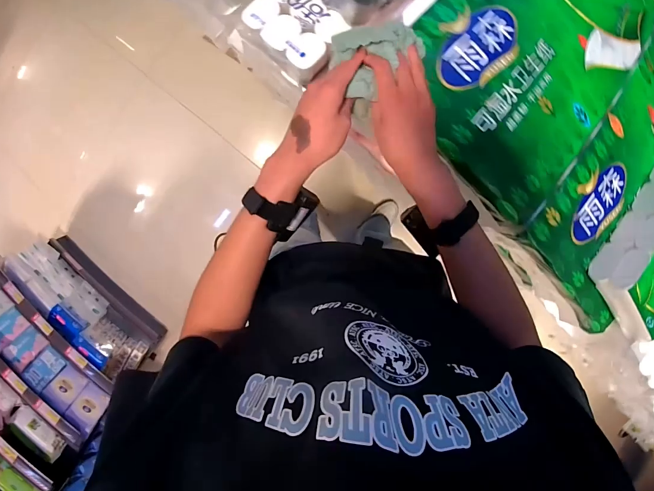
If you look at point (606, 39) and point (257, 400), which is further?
point (606, 39)

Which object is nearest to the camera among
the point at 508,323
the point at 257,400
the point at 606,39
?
the point at 257,400

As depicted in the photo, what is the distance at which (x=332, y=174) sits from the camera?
148.6cm

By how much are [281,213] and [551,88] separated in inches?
16.73

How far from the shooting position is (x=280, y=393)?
0.860 ft

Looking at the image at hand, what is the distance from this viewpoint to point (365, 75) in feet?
1.260

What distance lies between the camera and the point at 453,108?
17.07 inches

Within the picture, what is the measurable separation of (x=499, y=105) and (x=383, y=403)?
0.408 meters

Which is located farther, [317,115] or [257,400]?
[317,115]

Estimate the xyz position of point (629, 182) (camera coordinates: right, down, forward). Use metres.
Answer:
(0.527, -0.113, 0.472)

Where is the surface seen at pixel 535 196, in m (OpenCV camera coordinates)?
(0.301, -0.072, 0.467)

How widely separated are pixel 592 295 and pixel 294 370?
0.539 metres

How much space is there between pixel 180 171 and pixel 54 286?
828mm

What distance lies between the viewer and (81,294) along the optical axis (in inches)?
55.86

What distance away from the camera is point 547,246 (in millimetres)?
493

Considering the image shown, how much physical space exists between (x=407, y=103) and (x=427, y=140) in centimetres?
4.9

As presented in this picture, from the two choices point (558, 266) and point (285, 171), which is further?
point (558, 266)

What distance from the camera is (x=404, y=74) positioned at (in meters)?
0.386

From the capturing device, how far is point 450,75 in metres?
0.420

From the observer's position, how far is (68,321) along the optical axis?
127.0cm

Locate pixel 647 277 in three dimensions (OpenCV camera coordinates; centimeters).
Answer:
(47.7, 4.7, 38.9)

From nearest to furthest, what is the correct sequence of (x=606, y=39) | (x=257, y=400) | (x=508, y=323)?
1. (x=257, y=400)
2. (x=508, y=323)
3. (x=606, y=39)

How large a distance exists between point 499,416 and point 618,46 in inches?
24.96
